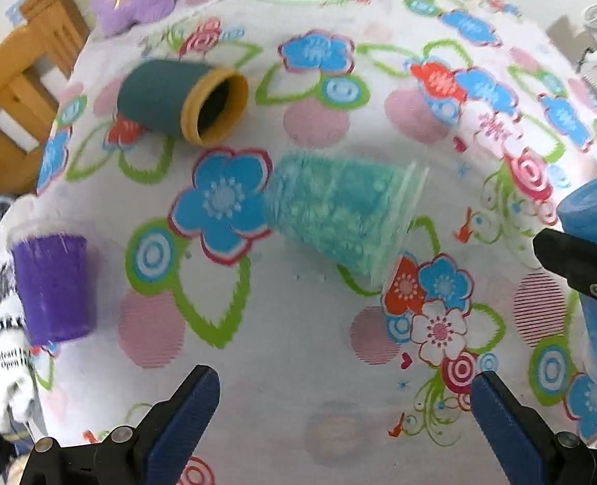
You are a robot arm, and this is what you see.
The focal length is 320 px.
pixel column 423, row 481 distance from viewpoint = 6.1 inches
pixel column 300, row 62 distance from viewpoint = 10.8 inches
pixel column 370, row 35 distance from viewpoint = 11.4 inches
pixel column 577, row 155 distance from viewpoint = 9.1 inches
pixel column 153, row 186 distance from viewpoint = 9.4 inches
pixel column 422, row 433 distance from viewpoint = 6.6 inches
